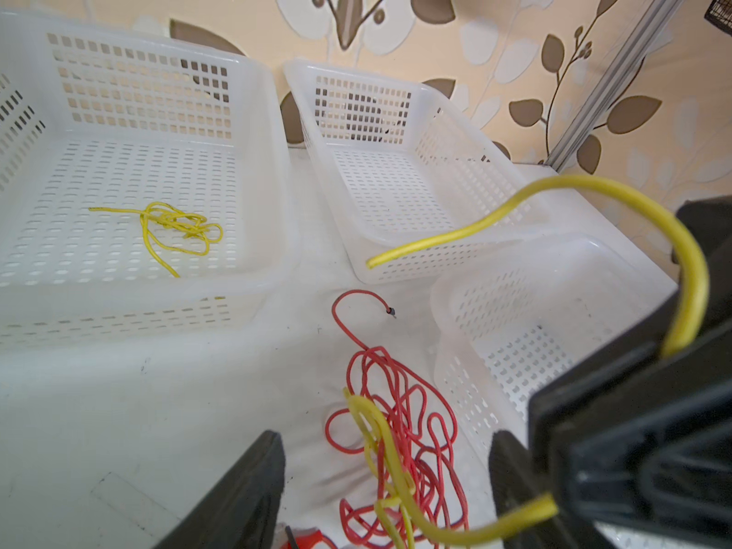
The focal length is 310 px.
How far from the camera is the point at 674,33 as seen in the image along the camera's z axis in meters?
0.54

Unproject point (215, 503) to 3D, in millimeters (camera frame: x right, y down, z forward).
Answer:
(-32, 46, 68)

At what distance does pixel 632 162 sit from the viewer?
0.62 meters

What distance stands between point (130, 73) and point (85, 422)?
35.3 centimetres

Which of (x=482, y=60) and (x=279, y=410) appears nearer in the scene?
(x=279, y=410)

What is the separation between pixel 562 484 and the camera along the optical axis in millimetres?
51

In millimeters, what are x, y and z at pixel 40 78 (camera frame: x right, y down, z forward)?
(-341, -193, 348)

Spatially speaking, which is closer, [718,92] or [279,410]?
[279,410]

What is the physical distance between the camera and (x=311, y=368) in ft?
0.90

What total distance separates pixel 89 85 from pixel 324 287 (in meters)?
0.34

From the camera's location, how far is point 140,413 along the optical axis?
227 millimetres

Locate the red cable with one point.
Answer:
(396, 380)

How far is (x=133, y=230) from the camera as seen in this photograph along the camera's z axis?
317 millimetres

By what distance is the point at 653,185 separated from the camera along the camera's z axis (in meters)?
0.59

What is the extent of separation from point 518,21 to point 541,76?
0.13 meters

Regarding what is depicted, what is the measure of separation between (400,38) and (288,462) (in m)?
0.53

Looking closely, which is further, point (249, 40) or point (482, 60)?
point (482, 60)

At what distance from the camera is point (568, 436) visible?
0.05 meters
